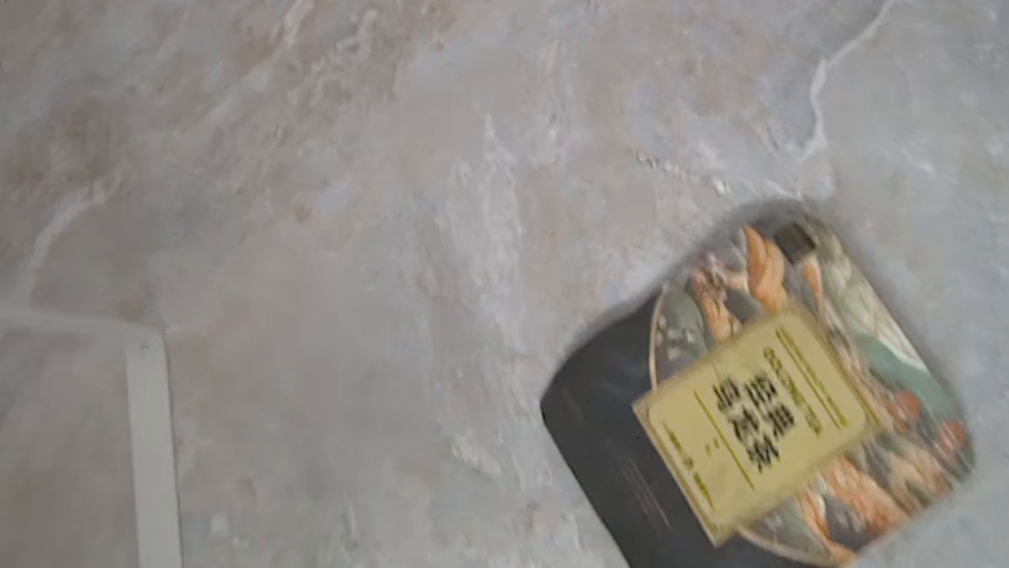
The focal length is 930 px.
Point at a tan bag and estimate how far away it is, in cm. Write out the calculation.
Location: (757, 431)
Opposite edges: (605, 524), (895, 323)
Apparent size = √((895 − 605)² + (524 − 323)²) = 353 px
Real size ≈ 9.0 cm
Depth = focal length × real size ÷ apparent size = 930 × 9.0 ÷ 353 = 23.7 cm
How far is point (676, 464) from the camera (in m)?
0.244
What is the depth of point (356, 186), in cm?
27.8
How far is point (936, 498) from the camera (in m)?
0.234
